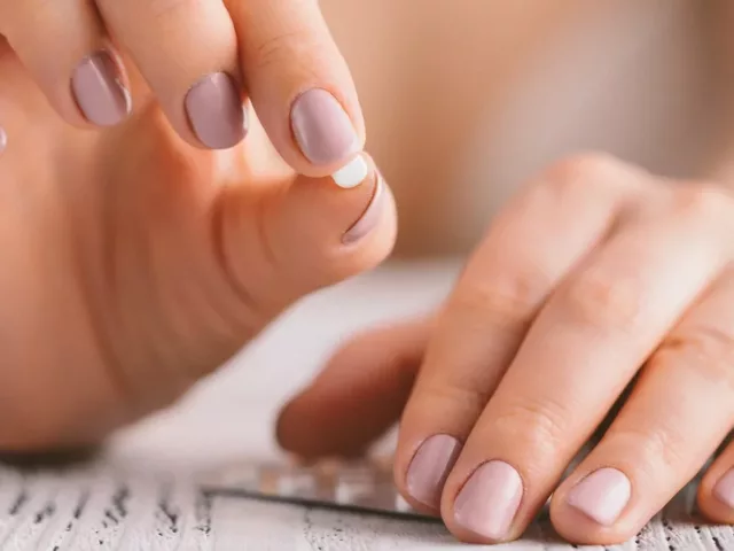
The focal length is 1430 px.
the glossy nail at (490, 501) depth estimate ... 242 mm
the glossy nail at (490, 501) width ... 10 mm
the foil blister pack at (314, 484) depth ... 273 mm
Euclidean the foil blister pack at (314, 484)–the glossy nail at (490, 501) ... 44 mm
